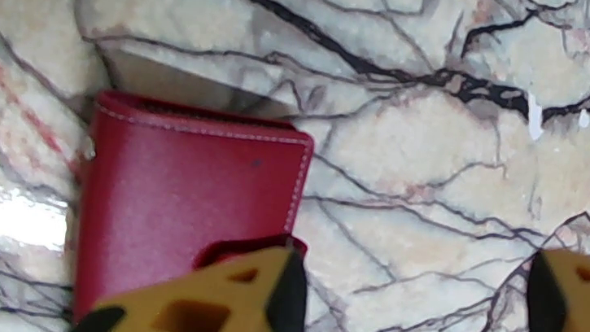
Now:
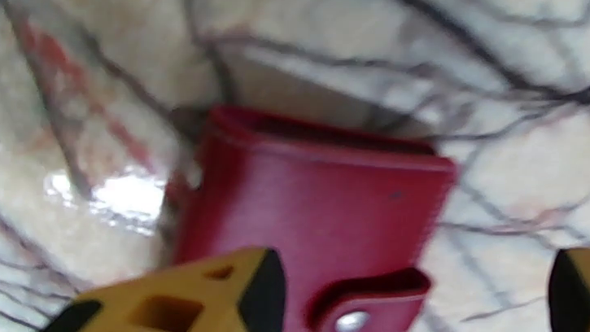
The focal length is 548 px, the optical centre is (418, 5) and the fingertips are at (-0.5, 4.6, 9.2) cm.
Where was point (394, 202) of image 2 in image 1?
[256, 170]
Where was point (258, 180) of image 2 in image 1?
[136, 148]
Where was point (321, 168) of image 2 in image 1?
[188, 138]
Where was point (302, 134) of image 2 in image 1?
[173, 113]
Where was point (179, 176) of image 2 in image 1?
[79, 153]
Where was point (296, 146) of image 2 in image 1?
[165, 119]
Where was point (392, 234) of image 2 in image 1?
[259, 199]
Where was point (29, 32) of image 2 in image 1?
out of view
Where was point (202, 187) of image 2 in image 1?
[95, 159]
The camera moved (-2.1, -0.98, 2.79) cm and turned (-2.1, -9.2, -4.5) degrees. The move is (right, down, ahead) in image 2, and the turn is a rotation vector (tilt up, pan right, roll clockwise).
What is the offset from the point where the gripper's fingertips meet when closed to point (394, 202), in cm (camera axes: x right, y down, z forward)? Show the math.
Same point in image 1: (256, 170)
Lens distortion: small
Without the rotation = (256, 170) rotated by (2.1, 9.2, 4.5) degrees = (338, 134)
Shift in y = 134 - 202 = -68 px
Pixels from centre = 134 - 5 = 129 px
Depth = (focal length * move down - pixels from centre * move ahead) / shift = (548 * (-0.98) - 129 * 2.79) / (-68) = (-537.04 - 359.91) / (-68) = -896.95 / (-68) = 13.2 cm
Right of the camera ≈ -0.6 cm
Down from the camera ≈ 5.0 cm
Offset = (right, down, depth) - fingertips = (-0.6, 5.0, 13.2) - (-0.5, 4.6, 9.2) = (-0.1, 0.4, 4.0) cm
Between the fingers? no
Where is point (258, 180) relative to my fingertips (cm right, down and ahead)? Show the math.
Same point in image 1: (136, 148)
Lens distortion: small
Without the rotation = (136, 148) rotated by (2.1, 9.2, 4.5) degrees = (233, 101)
Shift in y = 101 - 180 = -79 px
Pixels from centre = 101 - 5 = 96 px
Depth = (focal length * move down - pixels from centre * move ahead) / shift = (548 * (-0.98) - 96 * 2.79) / (-79) = (-537.04 - 267.84) / (-79) = -804.88 / (-79) = 10.2 cm
Right of the camera ≈ -3.2 cm
Down from the camera ≈ 3.5 cm
Offset = (right, down, depth) - fingertips = (-3.2, 3.5, 10.2) - (-0.5, 4.6, 9.2) = (-2.7, -1.1, 1.0) cm
Between the fingers? no
